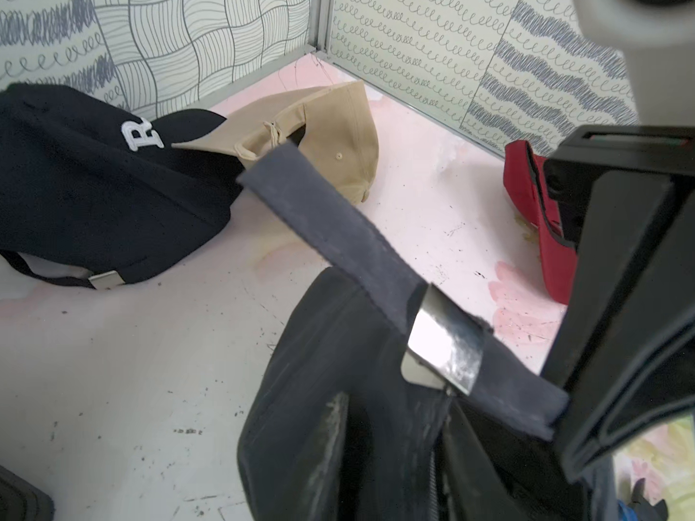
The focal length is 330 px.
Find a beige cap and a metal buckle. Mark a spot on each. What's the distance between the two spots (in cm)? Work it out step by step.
Beige cap: pixel (331, 111), depth ≈ 39.9 cm
Metal buckle: pixel (447, 337), depth ≈ 7.3 cm
Gap in the image plane ≈ 17.4 cm
Depth gap = 39.9 − 7.3 = 32.6 cm
Total distance = √(gap in the image plane² + depth gap²) = √(17.4² + 32.6²) = 37.0 cm
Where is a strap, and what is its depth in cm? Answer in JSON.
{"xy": [519, 397], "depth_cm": 7.6}
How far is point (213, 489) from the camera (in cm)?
23.2
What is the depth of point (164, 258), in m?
0.30
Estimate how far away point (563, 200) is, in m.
0.14
